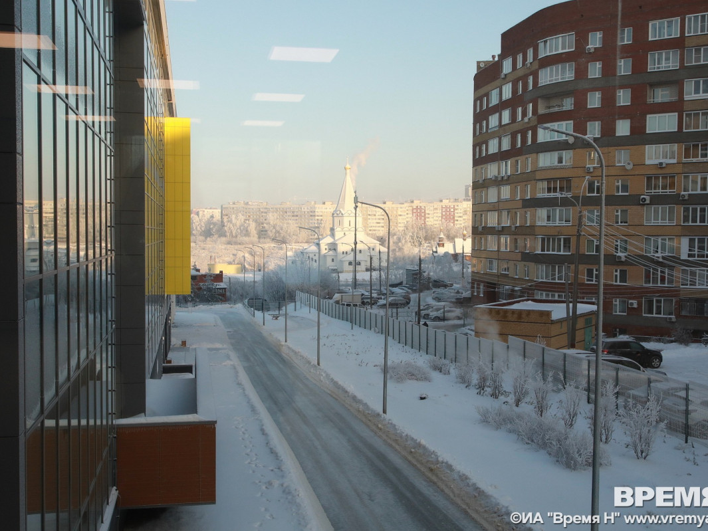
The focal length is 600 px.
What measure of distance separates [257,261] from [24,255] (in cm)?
5872

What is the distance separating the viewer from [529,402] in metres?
18.8

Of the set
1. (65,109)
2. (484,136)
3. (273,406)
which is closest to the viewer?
(65,109)

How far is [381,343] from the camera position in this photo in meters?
33.8

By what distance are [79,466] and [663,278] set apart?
3298cm

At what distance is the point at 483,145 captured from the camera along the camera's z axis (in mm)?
44560

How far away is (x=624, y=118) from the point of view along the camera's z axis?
34.4m

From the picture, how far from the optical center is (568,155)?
35954 mm

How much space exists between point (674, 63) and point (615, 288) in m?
12.8

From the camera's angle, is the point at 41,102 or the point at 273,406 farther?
the point at 273,406

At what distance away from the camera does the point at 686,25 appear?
32.9 meters

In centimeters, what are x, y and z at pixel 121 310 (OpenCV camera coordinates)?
(-488, 95, 1260)

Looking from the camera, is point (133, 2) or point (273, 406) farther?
point (273, 406)

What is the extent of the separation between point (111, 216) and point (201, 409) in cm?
391

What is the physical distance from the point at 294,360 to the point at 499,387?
12.3m

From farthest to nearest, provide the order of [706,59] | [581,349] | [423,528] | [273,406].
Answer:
1. [706,59]
2. [581,349]
3. [273,406]
4. [423,528]

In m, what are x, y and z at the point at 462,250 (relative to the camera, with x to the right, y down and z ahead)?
(14.24, -2.00, 79.15)

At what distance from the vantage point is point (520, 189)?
1539 inches

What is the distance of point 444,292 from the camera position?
6065 centimetres

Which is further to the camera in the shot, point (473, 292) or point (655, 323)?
point (473, 292)

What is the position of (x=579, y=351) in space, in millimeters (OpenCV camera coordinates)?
(8298, 3184, 22207)

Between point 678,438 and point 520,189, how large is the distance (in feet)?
85.6

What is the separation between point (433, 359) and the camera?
25474mm
